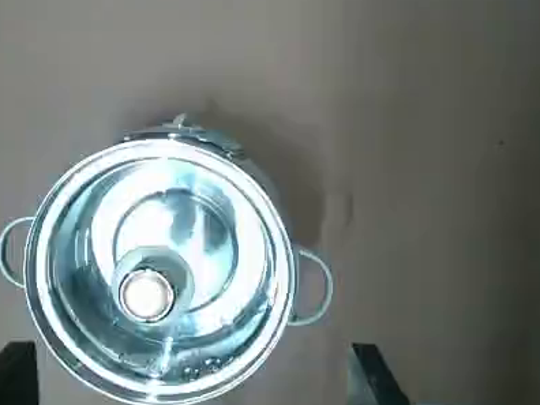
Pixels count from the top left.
Give me the range from the camera to the lid near (160, 265). Use meters.
0.425

Do I correct left or right to get aligned with the lid near (160, 265)?
left

